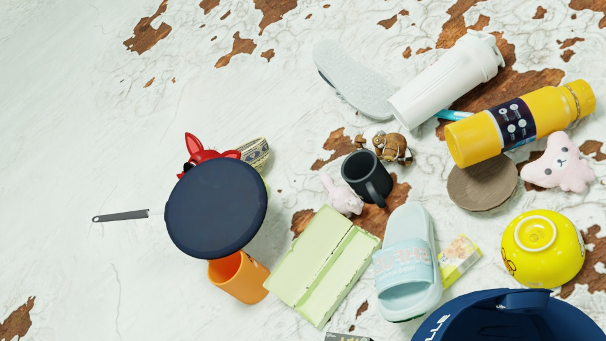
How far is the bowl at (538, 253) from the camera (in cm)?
80.3
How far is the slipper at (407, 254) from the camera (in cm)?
86.6
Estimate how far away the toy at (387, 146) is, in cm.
103.1
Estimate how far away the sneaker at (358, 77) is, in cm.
115.2
